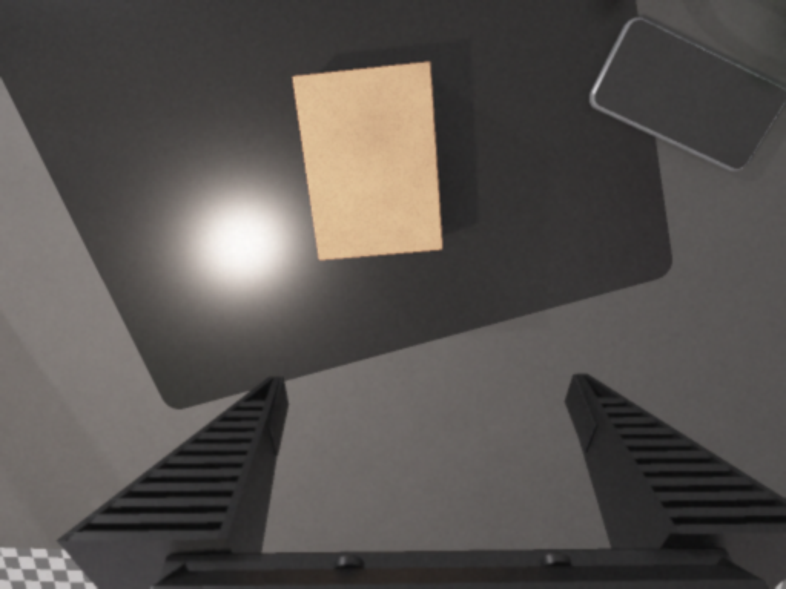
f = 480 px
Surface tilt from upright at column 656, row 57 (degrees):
90°
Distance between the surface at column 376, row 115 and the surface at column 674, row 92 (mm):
248 mm
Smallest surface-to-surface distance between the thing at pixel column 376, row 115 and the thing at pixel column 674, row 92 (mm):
134 mm
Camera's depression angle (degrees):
73°
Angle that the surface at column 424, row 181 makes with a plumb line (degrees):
90°
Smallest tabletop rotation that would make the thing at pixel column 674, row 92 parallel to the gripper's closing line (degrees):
23°
